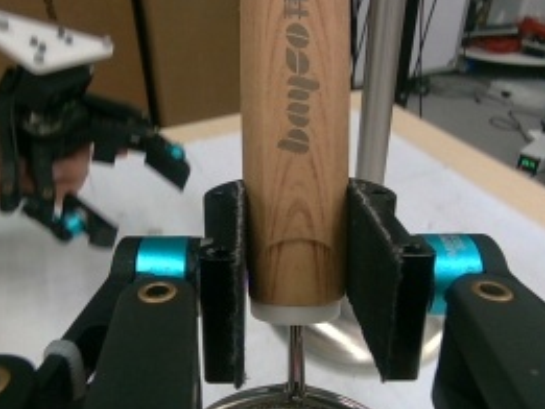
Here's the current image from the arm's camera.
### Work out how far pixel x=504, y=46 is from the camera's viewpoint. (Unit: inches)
I'd say 109.5 inches.

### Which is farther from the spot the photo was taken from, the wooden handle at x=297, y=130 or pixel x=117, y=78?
Looks like pixel x=117, y=78.

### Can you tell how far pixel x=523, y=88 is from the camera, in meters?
Somewhere near 2.622 meters.

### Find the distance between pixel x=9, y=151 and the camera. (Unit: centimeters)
About 27.4 centimeters.

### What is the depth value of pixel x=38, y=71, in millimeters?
Close to 263 millimeters.

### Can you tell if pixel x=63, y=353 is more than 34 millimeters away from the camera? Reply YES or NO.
YES

